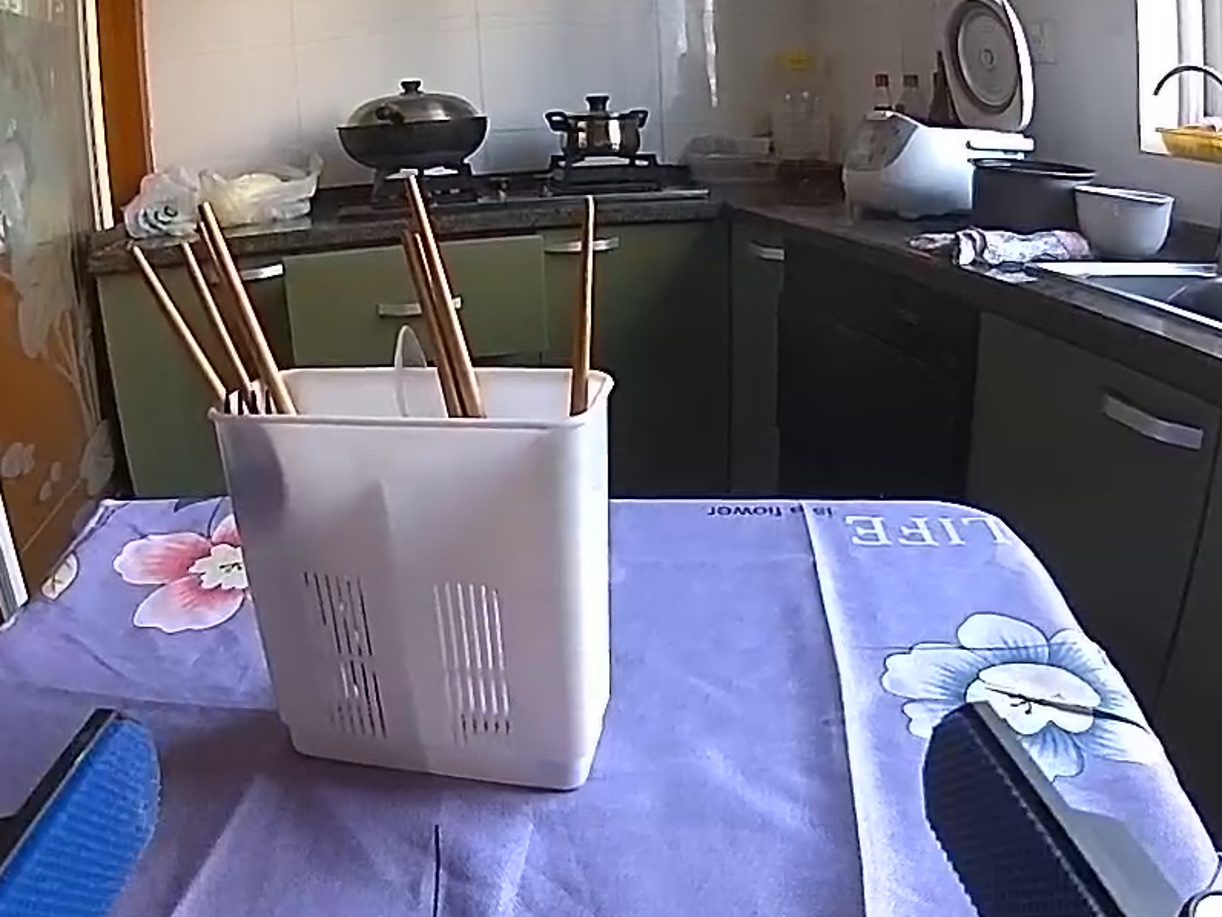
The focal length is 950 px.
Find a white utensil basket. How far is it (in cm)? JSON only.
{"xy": [422, 553], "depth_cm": 33.3}
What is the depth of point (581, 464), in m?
0.313
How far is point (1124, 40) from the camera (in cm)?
126.1
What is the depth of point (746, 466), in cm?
189.3
